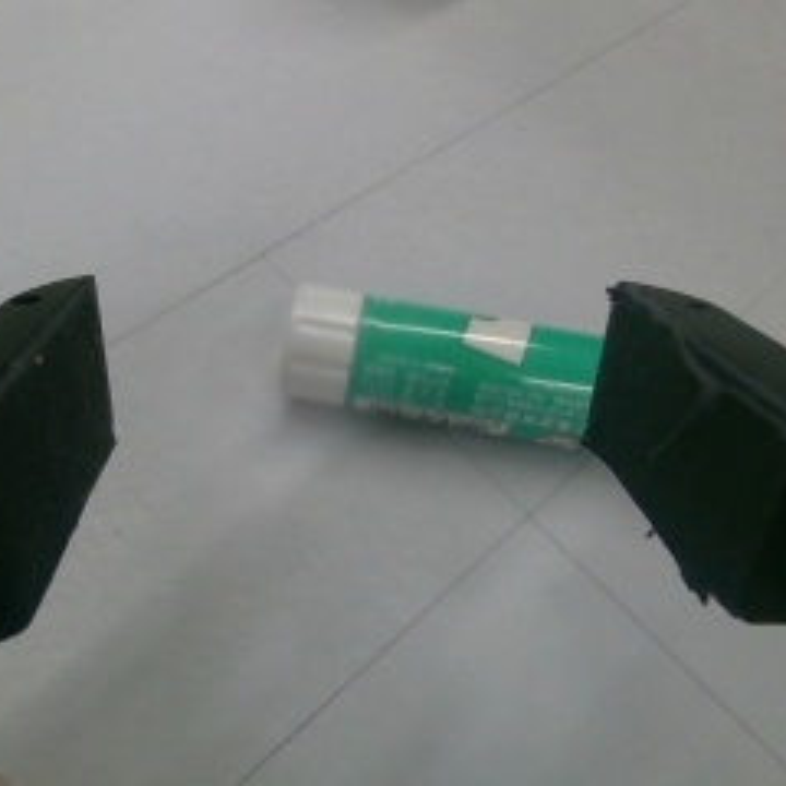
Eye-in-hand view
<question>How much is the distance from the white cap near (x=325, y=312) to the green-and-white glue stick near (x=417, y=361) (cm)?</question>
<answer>roughly 2.2 centimetres</answer>
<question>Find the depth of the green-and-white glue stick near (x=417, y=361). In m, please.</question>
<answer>roughly 0.148 metres</answer>
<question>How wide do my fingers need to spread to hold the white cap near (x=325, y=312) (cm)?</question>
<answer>roughly 1.3 centimetres</answer>
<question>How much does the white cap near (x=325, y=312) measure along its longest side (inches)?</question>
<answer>roughly 0.9 inches</answer>
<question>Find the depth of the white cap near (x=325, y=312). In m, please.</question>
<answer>roughly 0.151 metres</answer>
